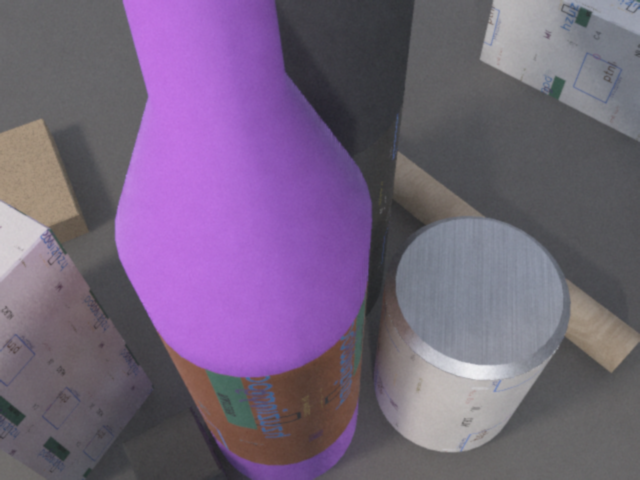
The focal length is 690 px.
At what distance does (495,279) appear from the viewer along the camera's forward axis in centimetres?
27.7

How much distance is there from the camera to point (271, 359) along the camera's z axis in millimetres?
206

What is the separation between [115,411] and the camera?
34.2 centimetres

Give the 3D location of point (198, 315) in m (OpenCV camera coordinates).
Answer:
(-0.032, 0.020, 0.184)

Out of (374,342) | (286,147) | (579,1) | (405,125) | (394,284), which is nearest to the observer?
(286,147)

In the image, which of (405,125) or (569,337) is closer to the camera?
(569,337)

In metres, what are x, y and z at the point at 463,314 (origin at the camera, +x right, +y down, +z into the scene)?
(0.056, 0.029, 0.270)

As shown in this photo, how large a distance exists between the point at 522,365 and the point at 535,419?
4.49 inches

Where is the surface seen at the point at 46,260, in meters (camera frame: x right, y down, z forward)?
(-0.096, 0.007, 0.243)

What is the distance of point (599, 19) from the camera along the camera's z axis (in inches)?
16.13

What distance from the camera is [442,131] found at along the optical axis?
46.1 cm

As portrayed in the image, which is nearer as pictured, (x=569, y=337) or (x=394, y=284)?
(x=394, y=284)

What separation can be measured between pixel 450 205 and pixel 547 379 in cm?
10.9

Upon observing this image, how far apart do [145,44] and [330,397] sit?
162mm

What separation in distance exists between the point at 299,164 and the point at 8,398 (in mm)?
164

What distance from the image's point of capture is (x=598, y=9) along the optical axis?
16.18 inches

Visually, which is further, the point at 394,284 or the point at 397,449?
the point at 397,449

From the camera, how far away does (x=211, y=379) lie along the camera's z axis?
0.225 metres

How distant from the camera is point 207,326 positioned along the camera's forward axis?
0.611 feet

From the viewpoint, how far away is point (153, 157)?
0.539 feet

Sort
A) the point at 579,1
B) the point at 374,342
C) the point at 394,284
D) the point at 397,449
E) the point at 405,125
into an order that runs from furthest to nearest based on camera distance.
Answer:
the point at 405,125 → the point at 579,1 → the point at 374,342 → the point at 397,449 → the point at 394,284

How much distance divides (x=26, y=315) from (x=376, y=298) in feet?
0.653

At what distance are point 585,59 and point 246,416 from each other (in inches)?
12.65
